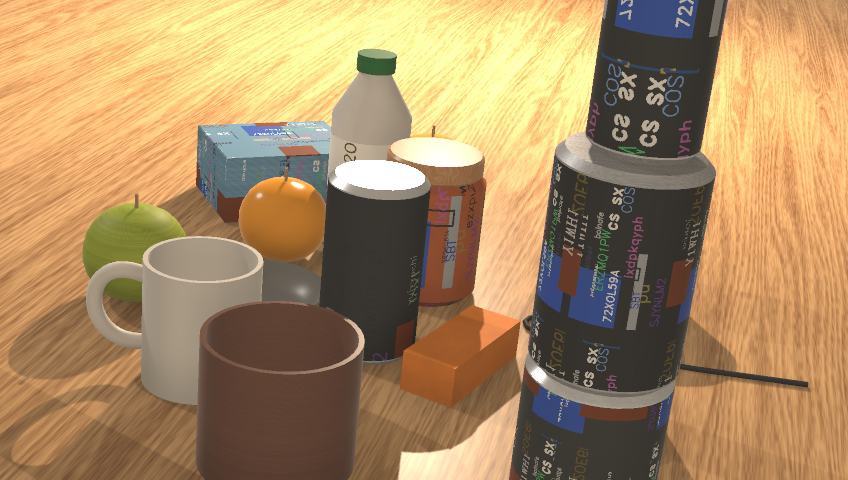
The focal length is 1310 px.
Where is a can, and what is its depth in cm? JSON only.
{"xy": [618, 269], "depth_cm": 58.3}
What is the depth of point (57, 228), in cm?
101.9
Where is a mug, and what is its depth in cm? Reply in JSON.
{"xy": [278, 405], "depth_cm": 67.6}
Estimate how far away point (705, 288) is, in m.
1.030
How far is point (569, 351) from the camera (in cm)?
60.6
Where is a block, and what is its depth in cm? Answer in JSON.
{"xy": [459, 355], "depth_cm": 82.1}
